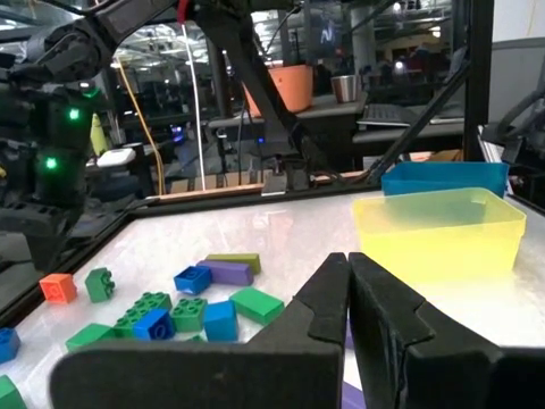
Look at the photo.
estimated 3D distance, the surface at [530, 234] to the surface at [31, 330] (m) ... 0.647
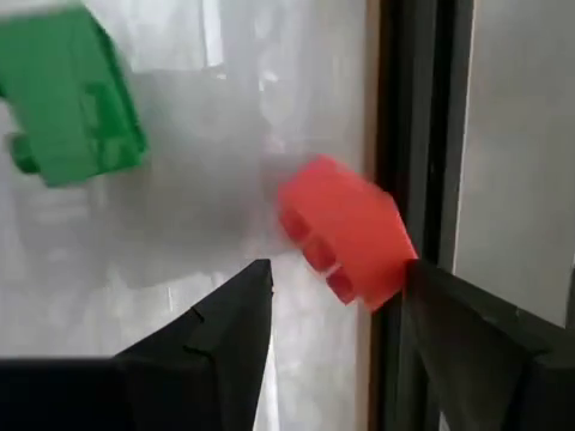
estimated 3D distance, the surface at [95, 232] to the surface at [163, 202] (m) ... 0.021
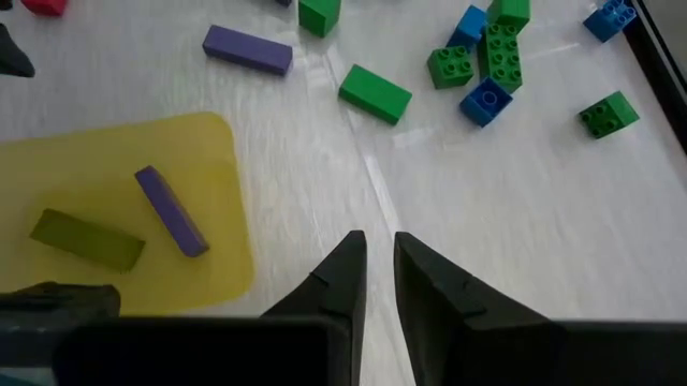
estimated 3D distance, the surface at [595, 109] to the surface at [24, 234] (m) ... 0.503
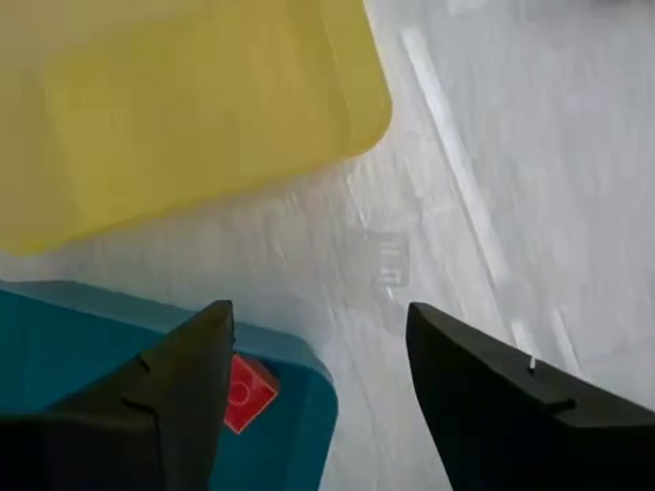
estimated 3D distance, the surface at [404, 225] to the surface at [330, 270] (m) ... 0.049
